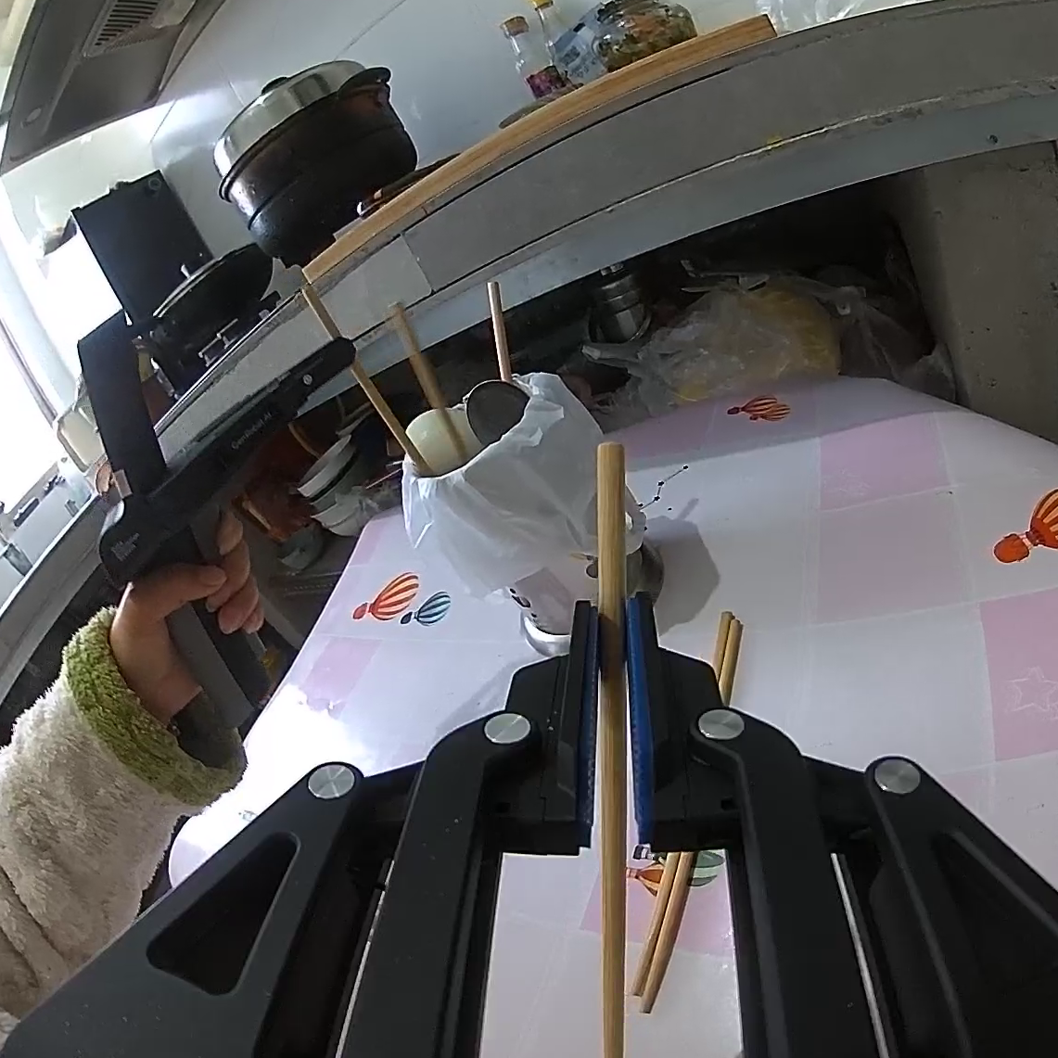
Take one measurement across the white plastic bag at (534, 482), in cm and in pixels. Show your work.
Real size ≈ 12.2 cm
Opposite edges: (440, 555), (600, 431)
Size in the image = √((600 - 440)² + (555 - 431)²) = 202 px
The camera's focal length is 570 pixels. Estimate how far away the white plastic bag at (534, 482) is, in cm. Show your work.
Distance = focal length × real size / size in the image = 570 × 12.2 / 202 = 34.4 cm
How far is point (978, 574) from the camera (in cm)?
28.0
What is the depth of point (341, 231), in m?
0.699
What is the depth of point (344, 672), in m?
0.498
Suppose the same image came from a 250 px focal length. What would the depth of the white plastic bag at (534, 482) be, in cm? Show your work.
Distance = focal length × real size / size in the image = 250 × 12.2 / 202 = 15.1 cm
